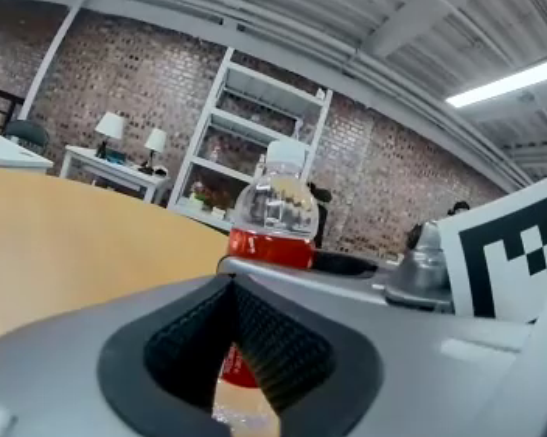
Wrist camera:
### Say whether point column 168, row 123 is located less than 4 metres from the camera that shot this. Reply YES or NO.
YES

### Give me the range from the camera to the brick wall at pixel column 154, row 81. Report lengths in meters. Number only.
1.99

### how far away is point column 372, row 162 from the camera in this shot
Report lengths in meters. Number only.
2.77

### Which one is farther, camera-wise: point column 305, row 11 or point column 401, row 117?
point column 401, row 117

### How far does point column 221, row 126 lie from the point of view of this shot in meters? Number only.
2.23

### Point column 75, row 101 is how far from the camera in meters? Number only.
1.78

